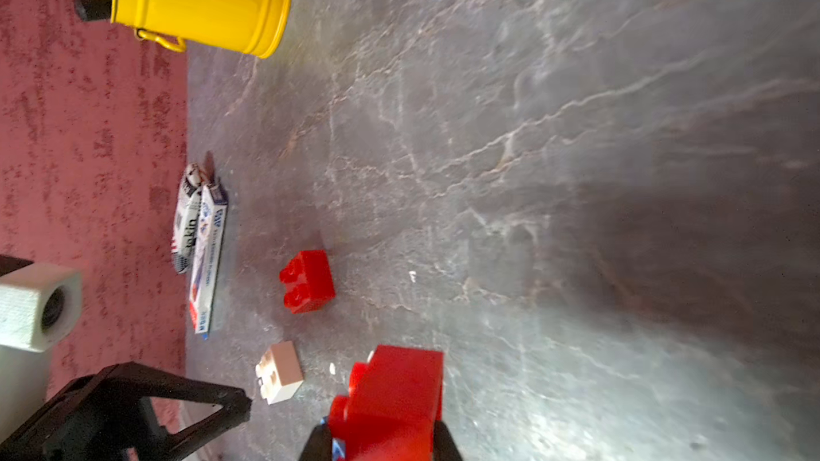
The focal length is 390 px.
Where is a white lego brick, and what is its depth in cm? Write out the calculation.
Pixel: (279, 373)
Edges: (258, 378), (299, 366)
Size in the image = sqrt((299 - 258)^2 + (378 - 366)^2) = 43 px
Physical size ≈ 3.4 cm
Depth = focal length * physical size / size in the image = 390 * 3.4 / 43 = 30.8 cm
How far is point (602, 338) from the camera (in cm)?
12.3
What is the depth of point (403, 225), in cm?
19.9
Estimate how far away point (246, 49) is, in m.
0.32
